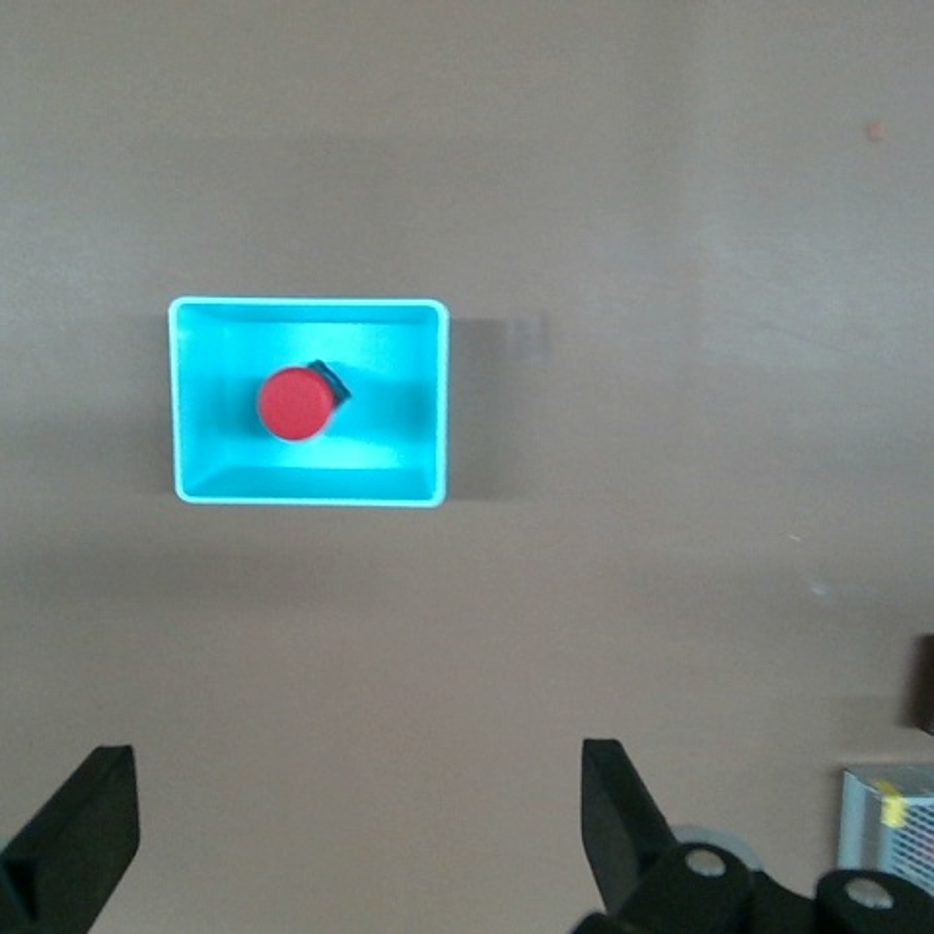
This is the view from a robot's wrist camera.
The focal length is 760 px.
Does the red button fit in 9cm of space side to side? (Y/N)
Y

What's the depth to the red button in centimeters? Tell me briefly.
The red button sits about 38.6cm away.

